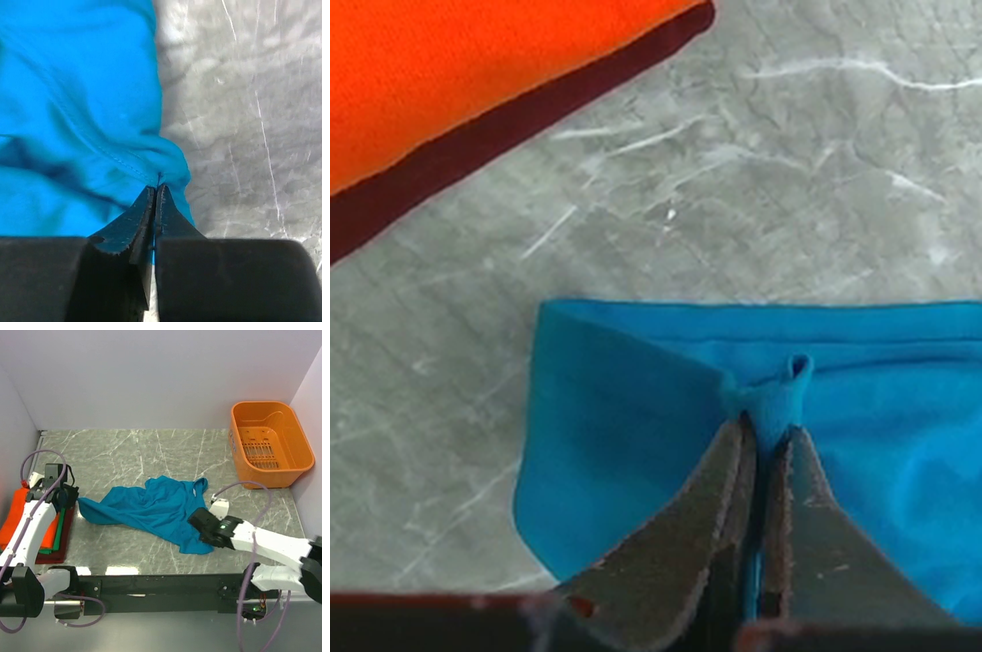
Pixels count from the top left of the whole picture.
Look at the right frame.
The depth of pixel (375, 27) is 4.9 inches.
The camera sees pixel (908, 530) at a depth of 11.8 inches.
Of pixel (780, 507) and pixel (964, 319), the one sitting further away is pixel (964, 319).
